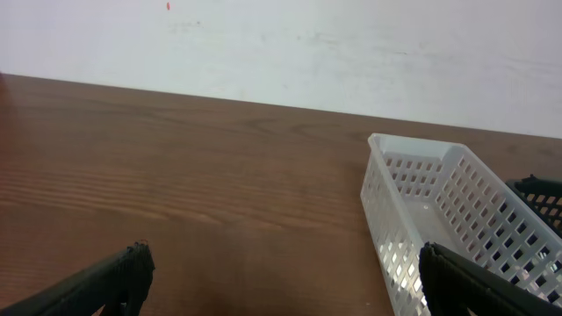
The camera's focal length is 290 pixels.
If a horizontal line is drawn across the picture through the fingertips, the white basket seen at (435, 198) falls above it.
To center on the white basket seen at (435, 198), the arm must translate right.
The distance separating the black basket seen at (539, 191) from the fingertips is 14.5 in.
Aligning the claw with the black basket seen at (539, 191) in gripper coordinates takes 11.5 in to the right and 4.1 in down.
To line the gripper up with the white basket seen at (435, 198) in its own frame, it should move 8.1 in to the right and 5.7 in down.
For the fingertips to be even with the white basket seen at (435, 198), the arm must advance 9.8 in.
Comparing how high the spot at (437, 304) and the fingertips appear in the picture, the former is lower.
